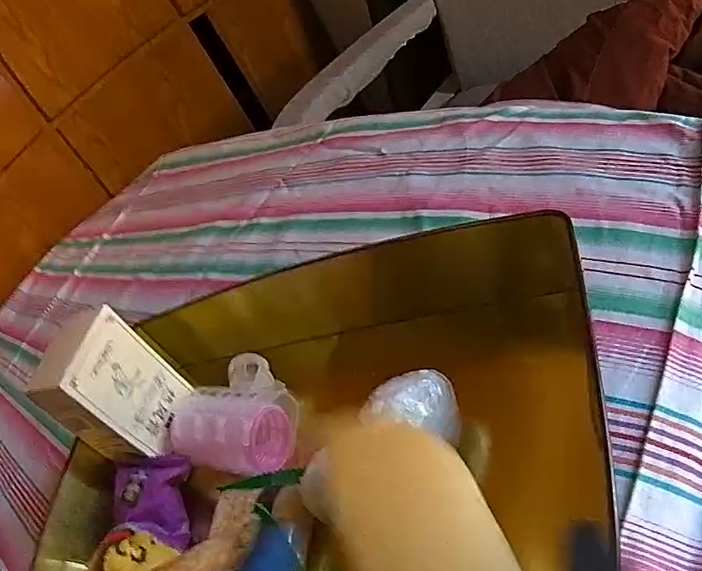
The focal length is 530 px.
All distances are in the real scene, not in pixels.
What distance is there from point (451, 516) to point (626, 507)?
0.257ft

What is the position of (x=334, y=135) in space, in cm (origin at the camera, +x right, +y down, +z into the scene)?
(-1.9, -14.7, 50.2)

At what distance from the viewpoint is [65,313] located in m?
0.57

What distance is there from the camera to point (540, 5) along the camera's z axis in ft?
2.44

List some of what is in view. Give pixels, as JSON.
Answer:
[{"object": "sponge", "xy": [428, 535]}]

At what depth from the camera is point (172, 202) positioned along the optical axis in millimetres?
607

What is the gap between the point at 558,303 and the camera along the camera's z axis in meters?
0.23

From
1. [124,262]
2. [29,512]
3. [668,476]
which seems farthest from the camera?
[124,262]

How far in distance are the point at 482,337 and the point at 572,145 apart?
0.546 ft

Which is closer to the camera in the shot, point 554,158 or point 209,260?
point 554,158

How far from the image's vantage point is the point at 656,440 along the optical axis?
16.9 centimetres

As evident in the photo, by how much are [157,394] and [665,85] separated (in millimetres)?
449

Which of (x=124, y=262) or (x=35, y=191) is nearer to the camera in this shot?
(x=124, y=262)

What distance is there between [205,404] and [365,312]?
3.79 inches

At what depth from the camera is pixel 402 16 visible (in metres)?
0.82

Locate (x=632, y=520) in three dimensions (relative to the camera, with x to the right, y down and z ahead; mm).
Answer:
(98, 80, 153)

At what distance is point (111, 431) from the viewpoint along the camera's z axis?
0.799ft

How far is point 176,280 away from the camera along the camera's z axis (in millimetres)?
454
